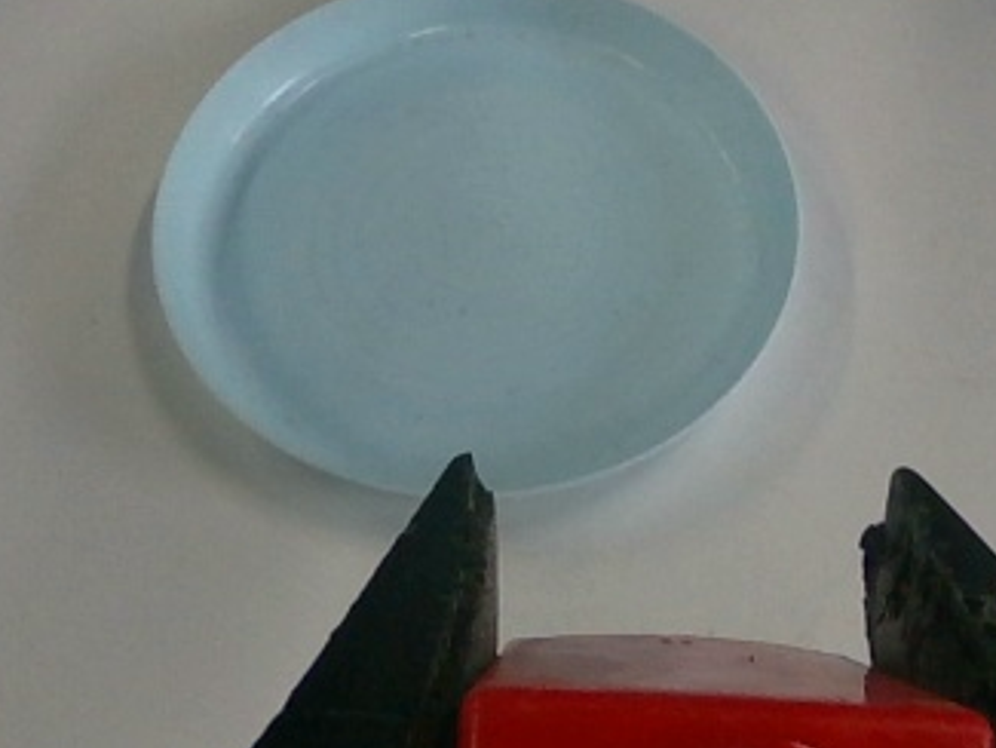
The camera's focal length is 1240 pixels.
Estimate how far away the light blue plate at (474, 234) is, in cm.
35.0
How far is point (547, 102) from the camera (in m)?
0.394
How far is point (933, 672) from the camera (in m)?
0.084
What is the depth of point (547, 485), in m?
0.304
